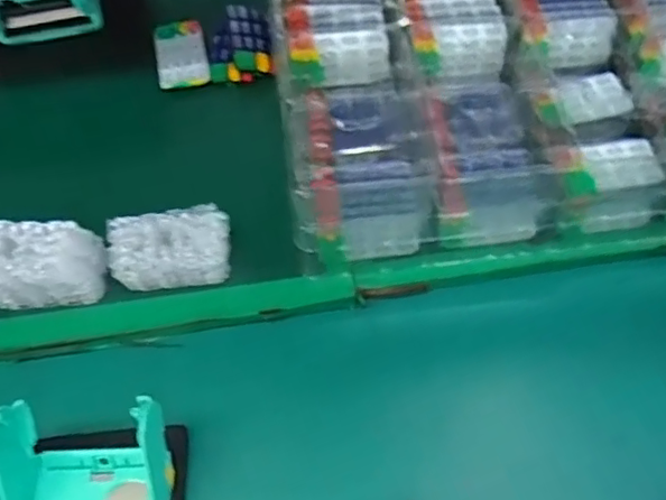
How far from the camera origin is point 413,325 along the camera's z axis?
0.496 m

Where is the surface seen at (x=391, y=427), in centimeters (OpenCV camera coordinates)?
(4.9, 14.6, 50.7)

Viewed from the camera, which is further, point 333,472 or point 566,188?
point 333,472

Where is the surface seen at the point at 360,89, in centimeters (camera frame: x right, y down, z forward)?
(2.1, -11.3, 46.3)

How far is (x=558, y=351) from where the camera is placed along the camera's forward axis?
45.9 cm

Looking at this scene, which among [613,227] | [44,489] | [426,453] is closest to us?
[44,489]

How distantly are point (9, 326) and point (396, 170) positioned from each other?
0.860 feet

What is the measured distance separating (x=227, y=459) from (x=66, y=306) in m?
0.163

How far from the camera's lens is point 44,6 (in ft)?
1.703

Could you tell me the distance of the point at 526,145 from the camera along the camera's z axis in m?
0.421

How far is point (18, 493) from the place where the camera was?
1.123 feet

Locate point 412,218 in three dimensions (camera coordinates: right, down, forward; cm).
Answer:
(5.3, -2.0, 41.7)

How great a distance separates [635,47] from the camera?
0.437 metres

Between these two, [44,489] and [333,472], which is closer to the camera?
[44,489]

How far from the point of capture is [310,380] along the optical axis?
0.516 meters

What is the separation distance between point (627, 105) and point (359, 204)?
20.1 cm

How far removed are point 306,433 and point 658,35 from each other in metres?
0.397

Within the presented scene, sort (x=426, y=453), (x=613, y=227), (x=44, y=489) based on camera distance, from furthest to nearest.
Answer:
(x=426, y=453) → (x=613, y=227) → (x=44, y=489)

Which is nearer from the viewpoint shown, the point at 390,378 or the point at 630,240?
the point at 630,240

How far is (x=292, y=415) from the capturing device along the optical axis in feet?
1.683

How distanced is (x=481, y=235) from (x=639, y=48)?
0.177 meters

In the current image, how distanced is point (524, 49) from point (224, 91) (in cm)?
23.2

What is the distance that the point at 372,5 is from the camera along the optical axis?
459 millimetres
